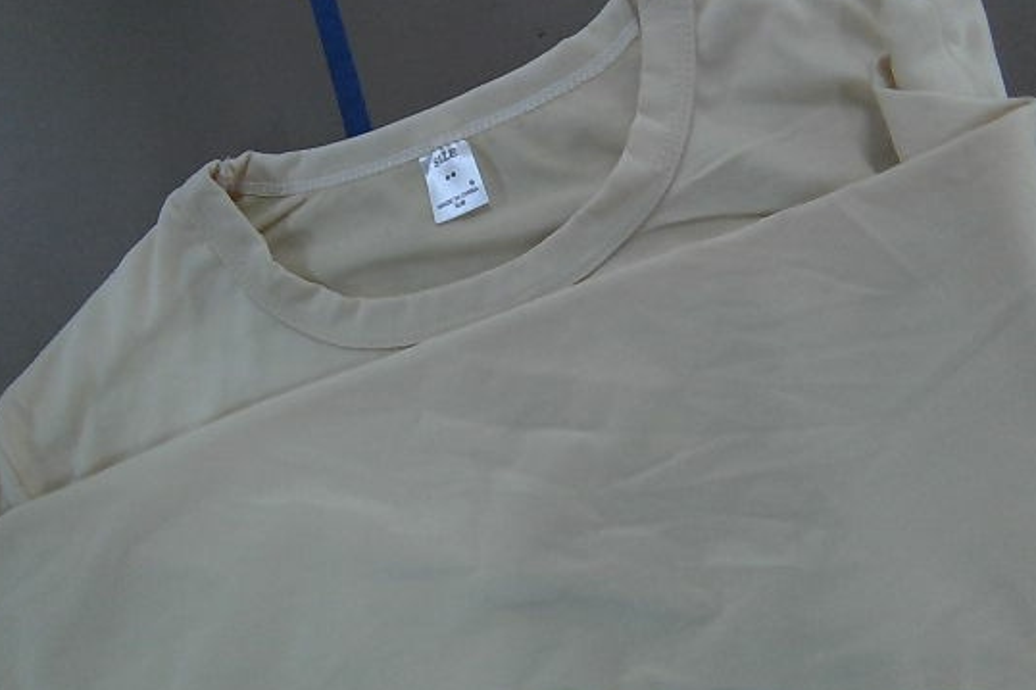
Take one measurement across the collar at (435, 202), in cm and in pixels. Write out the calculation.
Physical size: about 17.4 cm
Edges: (245, 289), (693, 85)
Size in the image = sqrt((693 - 245)^2 + (289 - 85)^2) = 492 px
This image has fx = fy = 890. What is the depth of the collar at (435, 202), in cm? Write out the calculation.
Depth = focal length * physical size / size in the image = 890 * 17.4 / 492 = 31.5 cm
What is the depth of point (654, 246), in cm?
28.6
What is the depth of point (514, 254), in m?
0.300
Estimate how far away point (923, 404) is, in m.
0.254
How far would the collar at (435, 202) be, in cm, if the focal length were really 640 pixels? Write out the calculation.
Depth = focal length * physical size / size in the image = 640 * 17.4 / 492 = 22.6 cm
